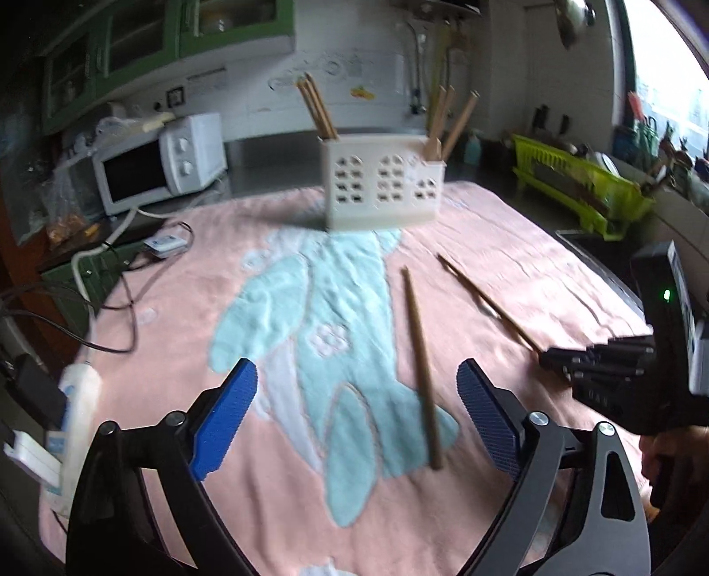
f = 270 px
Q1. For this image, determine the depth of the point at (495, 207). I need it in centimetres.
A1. about 53.9 centimetres

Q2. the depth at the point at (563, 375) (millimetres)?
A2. about 194 millimetres

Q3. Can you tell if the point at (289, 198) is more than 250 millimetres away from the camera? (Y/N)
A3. Y

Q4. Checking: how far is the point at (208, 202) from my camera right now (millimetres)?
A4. about 638 millimetres

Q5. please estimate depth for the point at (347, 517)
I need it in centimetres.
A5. about 12.8 centimetres

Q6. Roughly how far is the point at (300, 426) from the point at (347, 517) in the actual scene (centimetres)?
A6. about 7.9 centimetres

